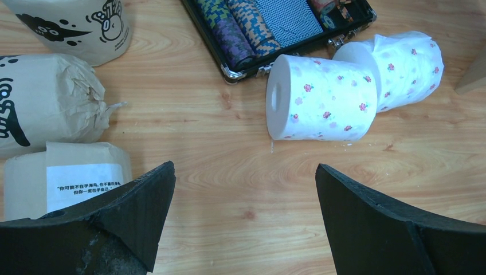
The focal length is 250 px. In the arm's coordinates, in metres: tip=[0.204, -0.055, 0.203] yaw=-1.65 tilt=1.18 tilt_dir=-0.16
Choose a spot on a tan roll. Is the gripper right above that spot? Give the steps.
Tan roll: pixel (26, 175)
Spot straight below the gripper: (216, 191)
Error right in the image ~ -0.168 m
Error up in the image ~ 0.002 m
Image right, in the arm's axes = (cos(yaw), sin(yaw)) = (cos(-1.65), sin(-1.65)) = (-0.079, -0.997)
Image up, in the arm's axes = (-sin(yaw), cos(yaw)) = (0.997, -0.079)
Move = error right * image right + error up * image up = -0.168 * (-0.079, -0.997) + 0.002 * (0.997, -0.079) = (0.015, 0.167) m
Target = tip + move = (0.204, -0.055) + (0.015, 0.167) = (0.219, 0.112) m
Length of the move = sqrt(0.015**2 + 0.167**2) = 0.168 m
Lined up (within 0.02 m)? 0.168 >= 0.02, so no
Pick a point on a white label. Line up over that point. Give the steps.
White label: pixel (83, 184)
Spot straight below the gripper: (216, 191)
Error right in the image ~ -0.124 m
Error up in the image ~ -0.005 m, ignoring height (the point only appears above the landing spot because of the viewpoint)
Image right, in the arm's axes = (cos(yaw), sin(yaw)) = (cos(-1.65), sin(-1.65)) = (-0.079, -0.997)
Image up, in the arm's axes = (-sin(yaw), cos(yaw)) = (0.997, -0.079)
Move = error right * image right + error up * image up = -0.124 * (-0.079, -0.997) + (-0.005) * (0.997, -0.079) = (0.005, 0.124) m
Target = tip + move = (0.204, -0.055) + (0.005, 0.124) = (0.209, 0.069) m
Length of the move = sqrt(0.005**2 + 0.124**2) = 0.124 m
Lined up before moving (within 0.02 m)? 0.124 >= 0.02, so no
